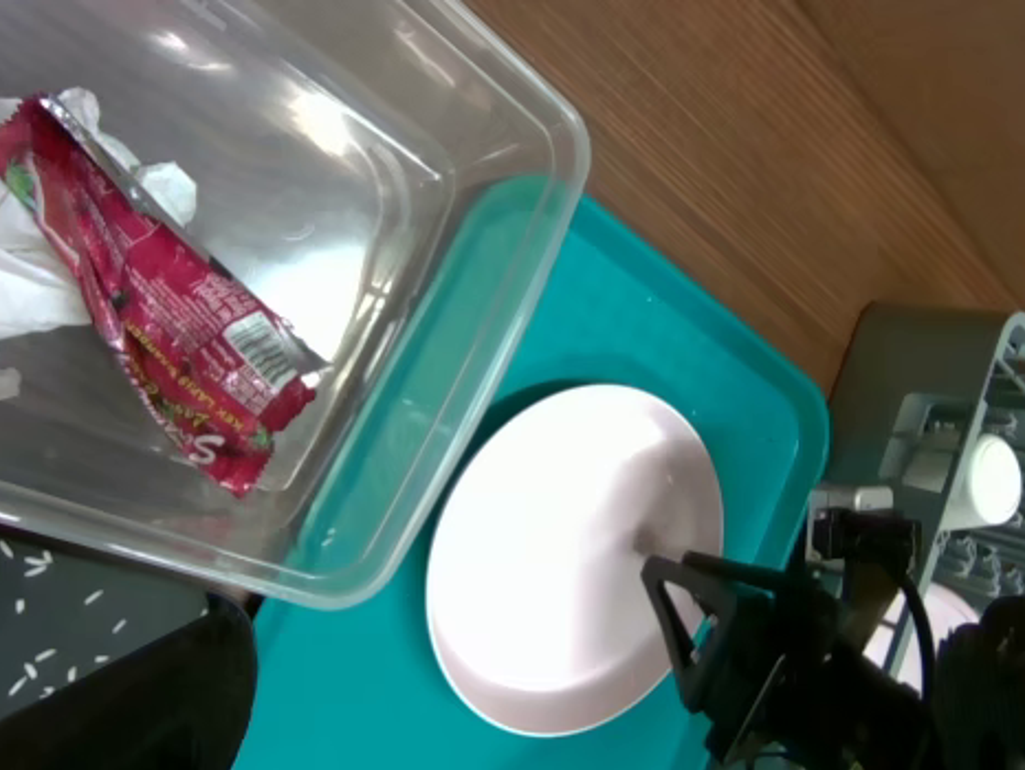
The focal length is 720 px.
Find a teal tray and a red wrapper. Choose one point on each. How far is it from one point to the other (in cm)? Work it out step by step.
Teal tray: pixel (364, 724), depth ≈ 33.3 cm
Red wrapper: pixel (207, 348), depth ≈ 26.1 cm
Offset in the image plane ≈ 17.4 cm
Depth offset = 33.3 - 26.1 = 7.2 cm
Straight-line distance = √(offset in the image plane² + depth offset²) = √(17.4² + 7.2²) = 18.8 cm
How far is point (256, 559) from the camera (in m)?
0.289
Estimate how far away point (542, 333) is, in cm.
36.8
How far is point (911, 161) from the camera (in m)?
0.545
